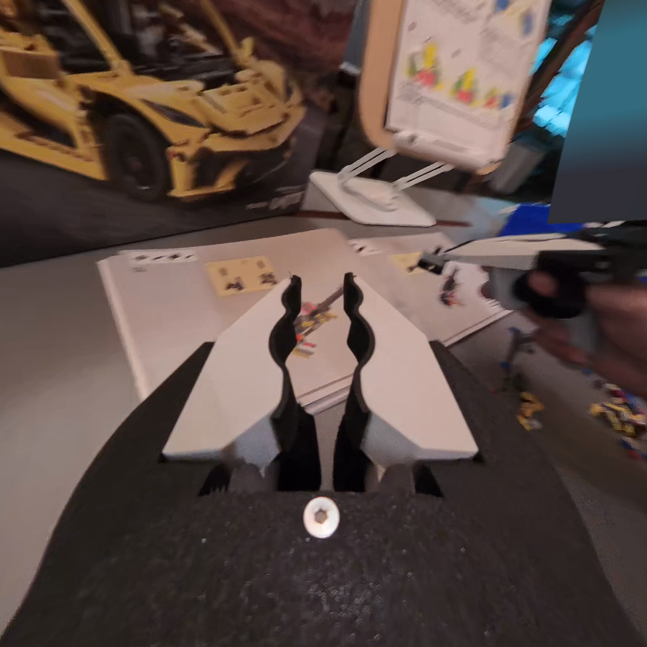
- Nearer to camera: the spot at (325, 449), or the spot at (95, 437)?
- The spot at (95, 437).
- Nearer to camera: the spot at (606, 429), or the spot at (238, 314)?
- The spot at (238, 314).
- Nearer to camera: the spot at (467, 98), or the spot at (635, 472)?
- The spot at (635, 472).
